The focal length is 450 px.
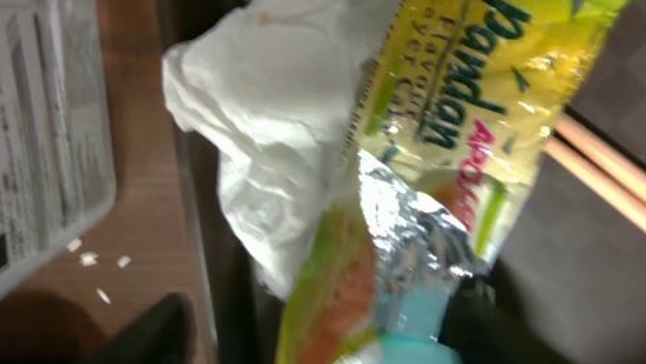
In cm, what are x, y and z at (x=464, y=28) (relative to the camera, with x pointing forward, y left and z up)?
(10.7, -3.5, 3.7)

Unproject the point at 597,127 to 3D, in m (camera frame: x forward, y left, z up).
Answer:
(0.133, -0.083, 0.016)

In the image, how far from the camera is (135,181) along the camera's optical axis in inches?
6.26

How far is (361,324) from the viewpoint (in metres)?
0.094

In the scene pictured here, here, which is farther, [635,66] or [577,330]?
[577,330]

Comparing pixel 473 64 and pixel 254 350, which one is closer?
pixel 473 64

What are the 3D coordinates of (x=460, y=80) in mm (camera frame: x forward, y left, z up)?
(113, -35, 26)

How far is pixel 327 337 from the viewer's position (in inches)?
3.83

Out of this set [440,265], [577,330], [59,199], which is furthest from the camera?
[577,330]

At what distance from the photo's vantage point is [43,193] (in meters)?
0.117

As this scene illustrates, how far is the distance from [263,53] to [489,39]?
0.186 feet

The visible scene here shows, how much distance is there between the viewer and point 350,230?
0.353 feet

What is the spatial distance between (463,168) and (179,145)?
0.301ft

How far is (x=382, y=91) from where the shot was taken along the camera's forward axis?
0.372ft

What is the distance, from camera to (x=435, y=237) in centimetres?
10.7

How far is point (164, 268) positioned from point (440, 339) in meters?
0.111

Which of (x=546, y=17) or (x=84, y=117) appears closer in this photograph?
(x=546, y=17)

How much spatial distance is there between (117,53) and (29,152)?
49mm

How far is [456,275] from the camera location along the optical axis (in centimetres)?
10.4

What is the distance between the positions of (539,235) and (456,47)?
7.3cm

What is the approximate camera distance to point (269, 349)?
0.174 m

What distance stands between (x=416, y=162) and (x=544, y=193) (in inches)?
1.96

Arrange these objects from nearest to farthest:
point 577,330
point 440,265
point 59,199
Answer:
1. point 440,265
2. point 59,199
3. point 577,330
